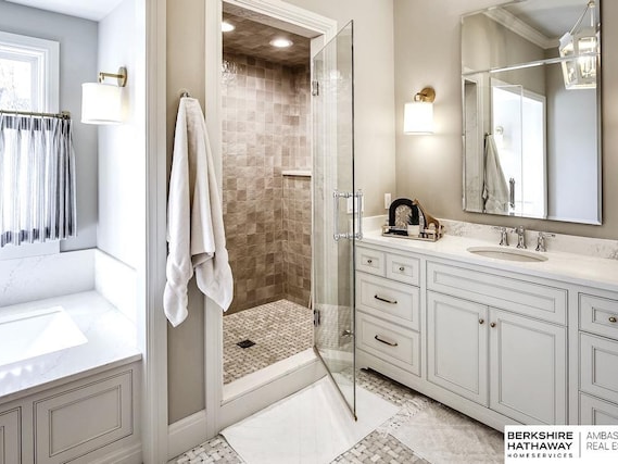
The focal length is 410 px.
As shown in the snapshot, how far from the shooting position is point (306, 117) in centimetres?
409

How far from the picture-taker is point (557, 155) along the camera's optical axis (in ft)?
7.41

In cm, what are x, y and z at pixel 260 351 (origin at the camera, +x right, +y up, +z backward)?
(-36, -89, -304)

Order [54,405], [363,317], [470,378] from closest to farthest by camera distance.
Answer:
[54,405], [470,378], [363,317]

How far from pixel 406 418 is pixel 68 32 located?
3206mm

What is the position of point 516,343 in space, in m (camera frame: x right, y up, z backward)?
(0.99, -0.53, -1.96)

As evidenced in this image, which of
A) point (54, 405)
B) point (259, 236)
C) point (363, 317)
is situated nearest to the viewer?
point (54, 405)

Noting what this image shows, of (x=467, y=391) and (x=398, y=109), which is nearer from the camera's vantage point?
(x=467, y=391)

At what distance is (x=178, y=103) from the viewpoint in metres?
1.87

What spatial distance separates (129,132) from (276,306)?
229cm

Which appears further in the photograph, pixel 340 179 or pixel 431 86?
pixel 431 86

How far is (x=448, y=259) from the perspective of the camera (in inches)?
86.9

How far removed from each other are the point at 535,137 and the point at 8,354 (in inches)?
127

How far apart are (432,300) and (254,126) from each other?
2.41 meters

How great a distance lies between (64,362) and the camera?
1.80m

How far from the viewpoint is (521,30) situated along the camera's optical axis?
2.37 meters

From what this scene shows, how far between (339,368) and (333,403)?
21 cm

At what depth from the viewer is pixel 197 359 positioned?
2.01m

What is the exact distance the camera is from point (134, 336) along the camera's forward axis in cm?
213

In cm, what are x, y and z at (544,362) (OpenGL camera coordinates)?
(107, -59, -186)

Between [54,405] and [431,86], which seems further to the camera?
[431,86]

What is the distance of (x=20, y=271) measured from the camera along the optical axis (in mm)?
2634

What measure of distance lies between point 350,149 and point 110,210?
1661 millimetres
